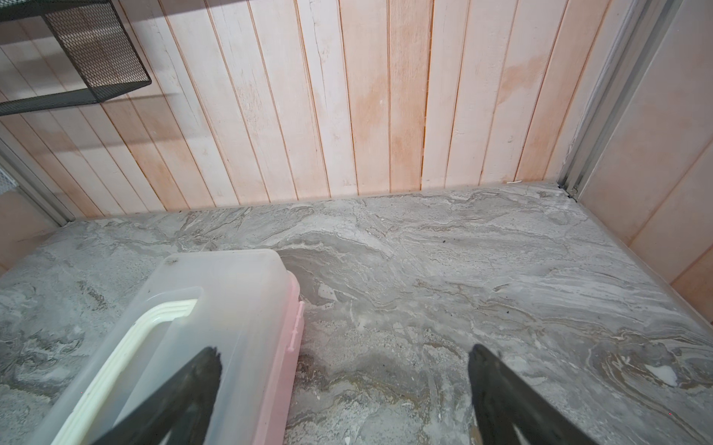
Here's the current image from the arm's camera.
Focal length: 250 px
the spot at <41, 357> depth:
0.33 meters
spatial distance the spot at <439, 37> to the spot at <560, 299>:
0.39 meters
range to the spot at <134, 186>:
0.57 meters
estimated depth of the spot at <439, 37>:
0.40 meters
farther one between the spot at <560, 299> and the spot at <344, 46>:
The spot at <344, 46>
dist the spot at <376, 49> to the spot at <497, 188>:
0.33 meters
